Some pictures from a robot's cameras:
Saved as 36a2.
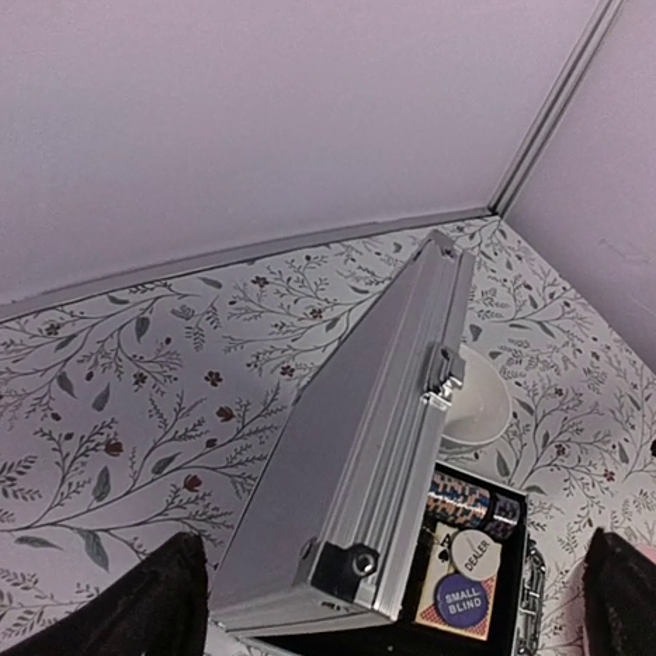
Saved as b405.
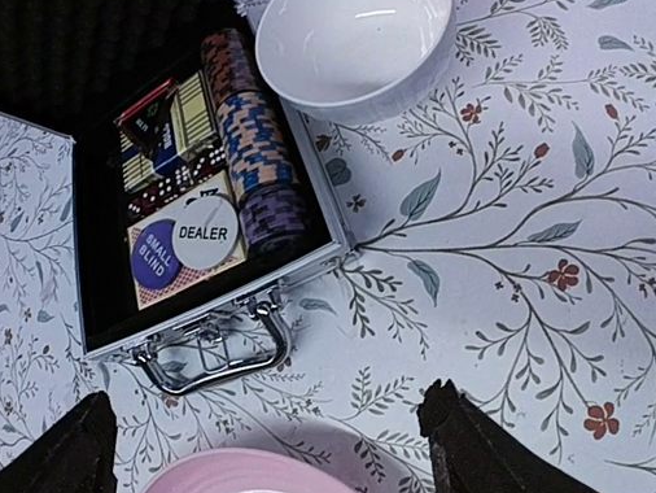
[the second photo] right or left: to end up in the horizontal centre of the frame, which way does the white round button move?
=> right
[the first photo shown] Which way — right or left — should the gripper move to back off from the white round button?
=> left
